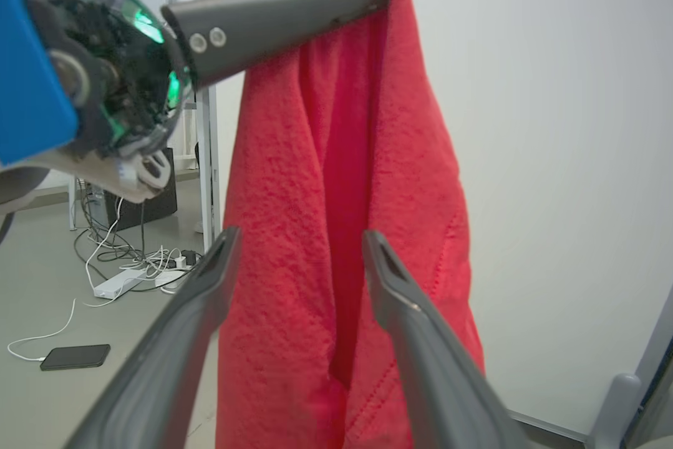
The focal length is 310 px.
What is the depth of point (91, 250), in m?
1.535
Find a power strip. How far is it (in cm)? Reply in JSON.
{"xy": [125, 284], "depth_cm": 120.2}
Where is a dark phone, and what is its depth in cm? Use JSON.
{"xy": [75, 357], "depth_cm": 85.0}
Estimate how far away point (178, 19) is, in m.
0.080
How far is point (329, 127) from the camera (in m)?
0.114
